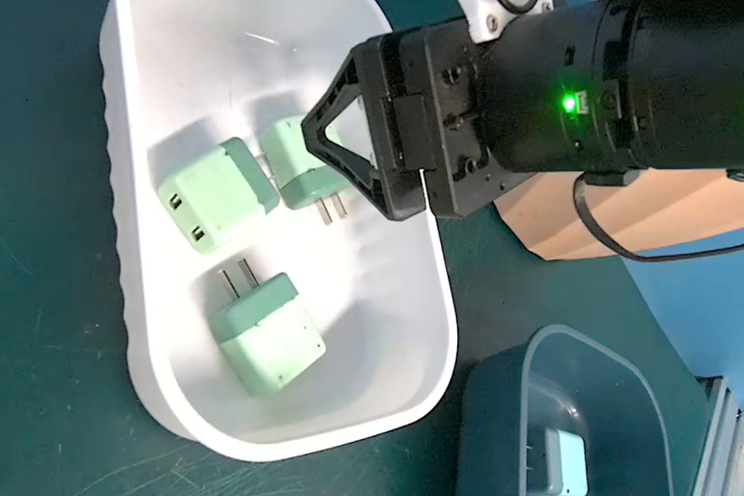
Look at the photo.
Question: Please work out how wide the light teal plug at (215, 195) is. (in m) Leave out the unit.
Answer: 0.048

